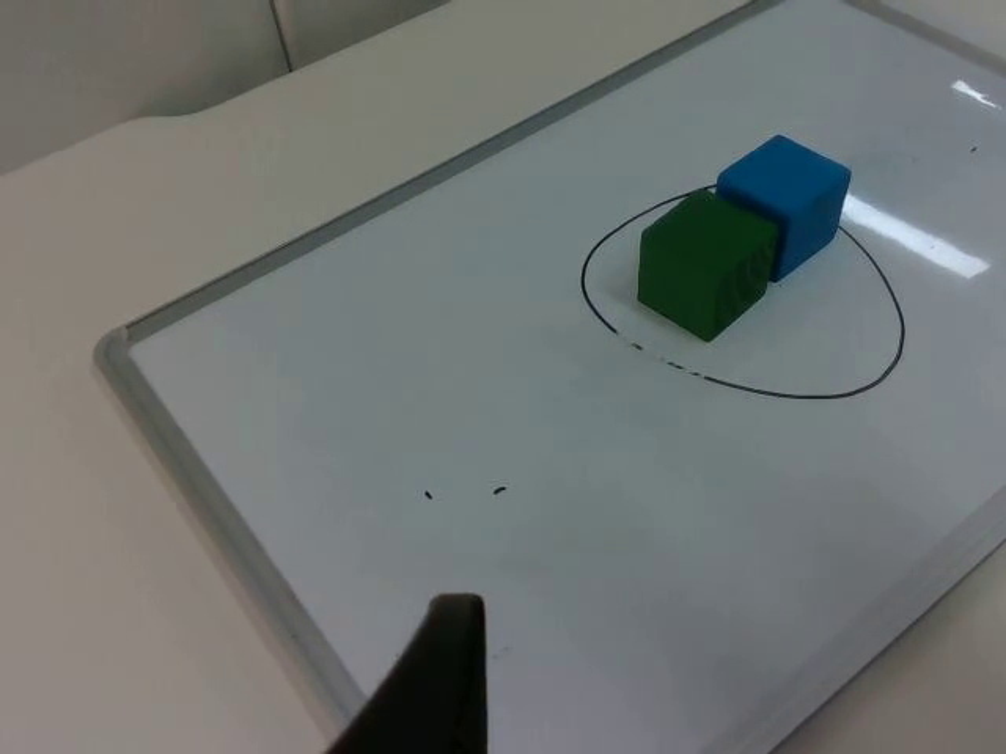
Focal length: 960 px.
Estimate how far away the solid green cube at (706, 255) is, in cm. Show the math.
Physical size ≈ 6.6 cm
Edges: (674, 321), (732, 204)
Apparent size = √((732 − 674)² + (321 − 204)²) = 131 px
Distance from the camera = focal length × physical size / apparent size = 960 × 6.6 / 131 = 48.4 cm
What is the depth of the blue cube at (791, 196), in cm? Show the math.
Physical size ≈ 6.5 cm
Edges: (759, 148), (824, 246)
Apparent size = √((824 − 759)² + (246 − 148)²) = 118 px
Distance from the camera = focal length × physical size / apparent size = 960 × 6.5 / 118 = 52.9 cm
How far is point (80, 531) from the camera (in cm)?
46.6
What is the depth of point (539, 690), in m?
0.394
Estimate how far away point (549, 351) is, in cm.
51.3
